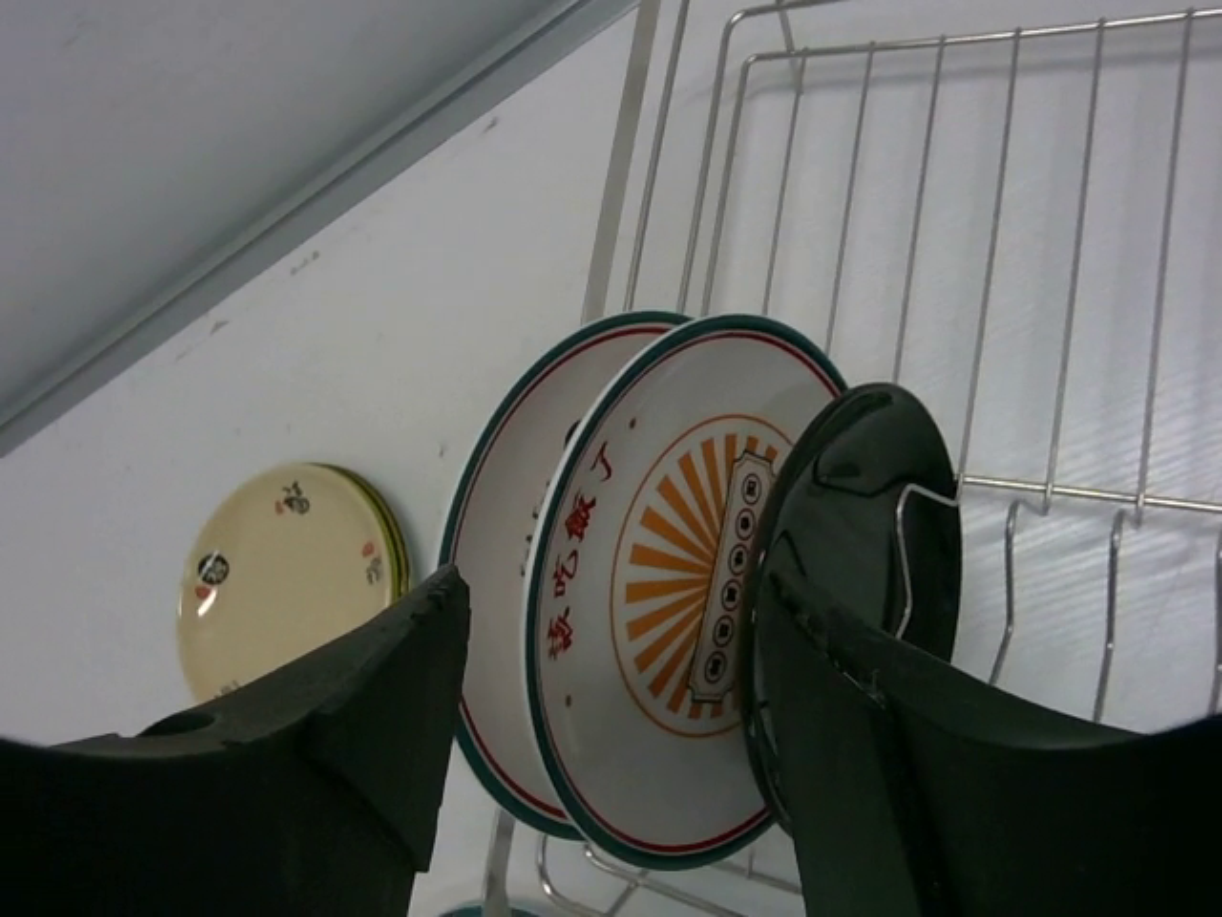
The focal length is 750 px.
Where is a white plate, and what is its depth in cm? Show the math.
Pixel: (673, 459)
Edges: (620, 857), (713, 318)
Apparent size = sqrt((713 - 620)^2 + (857 - 318)^2) = 547 px
Real size ≈ 15.6 cm
Distance from the camera = focal length * real size / apparent size = 750 * 15.6 / 547 = 21.4 cm
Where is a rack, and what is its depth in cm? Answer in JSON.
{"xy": [982, 211], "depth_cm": 31.7}
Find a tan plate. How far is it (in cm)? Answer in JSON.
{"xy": [291, 564], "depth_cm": 41.1}
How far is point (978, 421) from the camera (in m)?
0.305
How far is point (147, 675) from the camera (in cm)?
46.8
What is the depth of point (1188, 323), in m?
0.281
